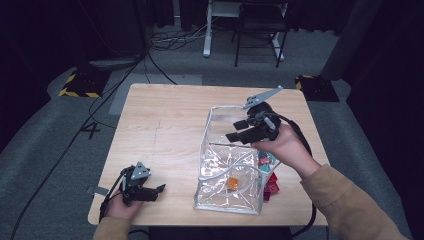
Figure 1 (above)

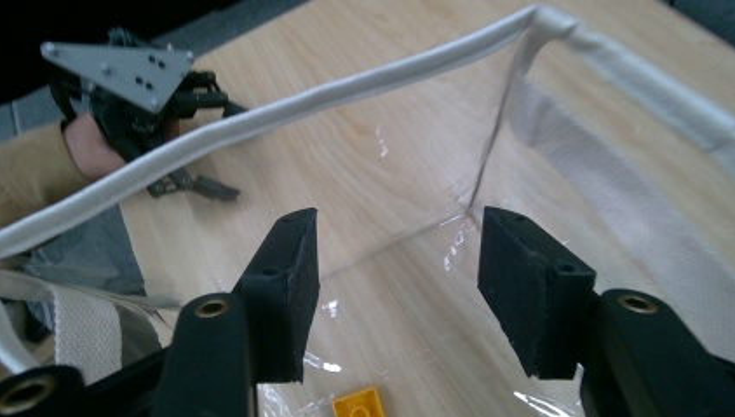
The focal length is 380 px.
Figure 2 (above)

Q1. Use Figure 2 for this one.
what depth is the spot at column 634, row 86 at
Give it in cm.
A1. 12.7 cm.

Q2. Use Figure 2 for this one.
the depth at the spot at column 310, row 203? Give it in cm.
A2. 35.2 cm.

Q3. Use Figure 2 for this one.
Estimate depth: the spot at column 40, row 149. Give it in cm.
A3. 32.2 cm.

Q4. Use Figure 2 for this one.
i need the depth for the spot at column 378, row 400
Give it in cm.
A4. 25.7 cm.

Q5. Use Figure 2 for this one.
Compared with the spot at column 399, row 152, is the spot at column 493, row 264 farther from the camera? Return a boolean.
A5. False

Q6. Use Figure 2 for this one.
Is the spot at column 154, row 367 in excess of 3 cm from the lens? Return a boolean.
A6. True

